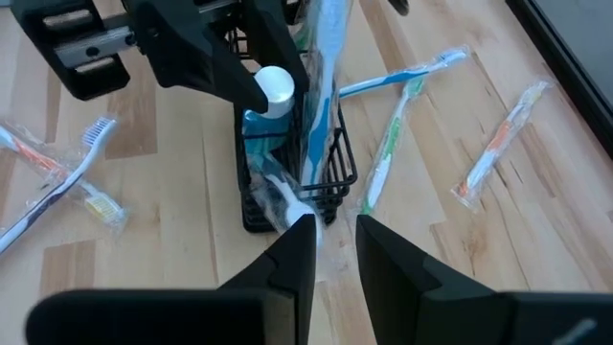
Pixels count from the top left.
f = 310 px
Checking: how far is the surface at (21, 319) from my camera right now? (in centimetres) 22.9cm
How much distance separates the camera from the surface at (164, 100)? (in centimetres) 32.0cm
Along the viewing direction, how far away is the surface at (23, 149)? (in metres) 0.277m
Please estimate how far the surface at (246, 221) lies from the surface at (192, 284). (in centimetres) 6.6cm
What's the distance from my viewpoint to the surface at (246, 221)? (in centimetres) 26.6cm
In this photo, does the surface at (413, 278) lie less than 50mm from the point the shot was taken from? No
